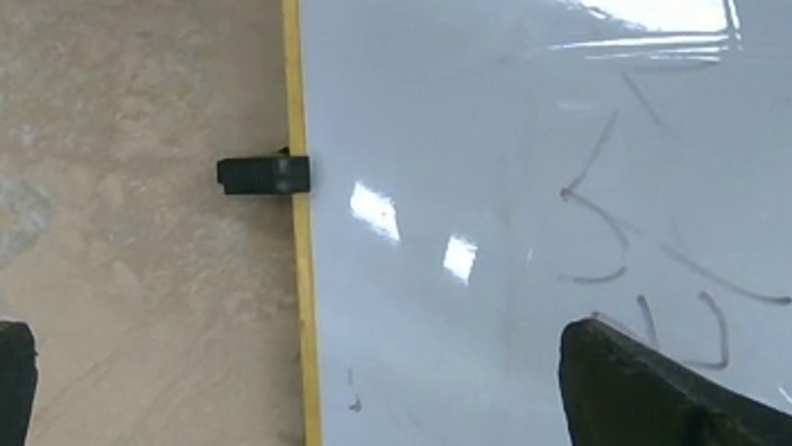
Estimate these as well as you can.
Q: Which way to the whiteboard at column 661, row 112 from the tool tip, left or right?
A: right
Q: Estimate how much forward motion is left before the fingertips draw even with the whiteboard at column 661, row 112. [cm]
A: 12.9
